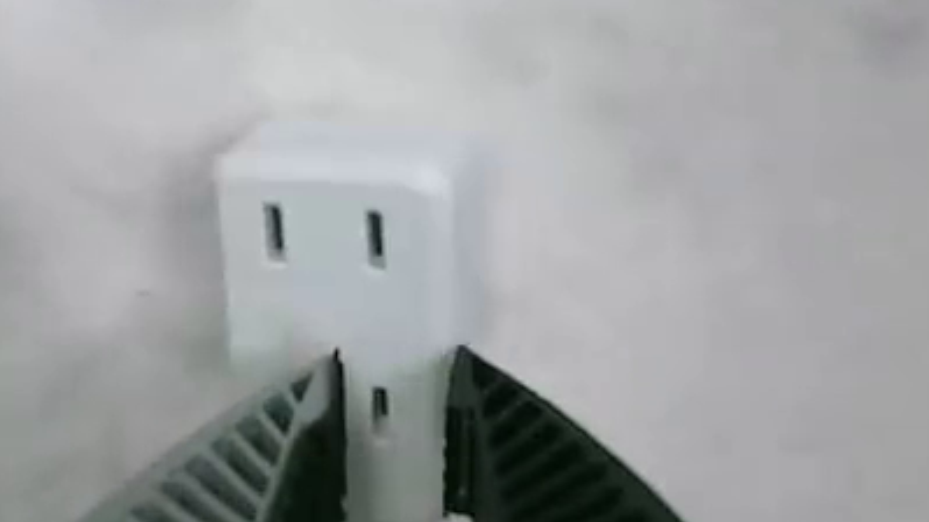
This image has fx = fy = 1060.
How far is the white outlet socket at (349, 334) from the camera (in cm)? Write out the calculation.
Real size ≈ 3.0 cm
Opposite edges: (225, 330), (470, 339)
Apparent size = sqrt((470 - 225)^2 + (339 - 330)^2) = 245 px
Depth = focal length * real size / apparent size = 1060 * 3.0 / 245 = 13.0 cm
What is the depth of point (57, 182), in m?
0.129
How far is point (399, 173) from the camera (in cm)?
11.9
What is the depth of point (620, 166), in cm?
12.5
